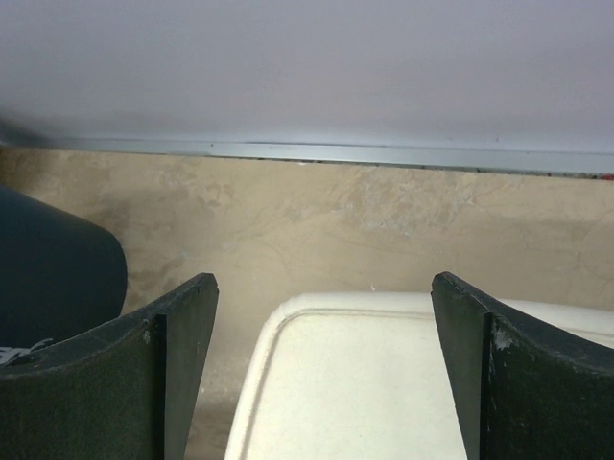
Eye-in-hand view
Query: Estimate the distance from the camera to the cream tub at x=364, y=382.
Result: 23.3 cm
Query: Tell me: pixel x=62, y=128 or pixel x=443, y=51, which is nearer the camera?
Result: pixel x=443, y=51
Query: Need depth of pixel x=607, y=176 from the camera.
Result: 39.9 cm
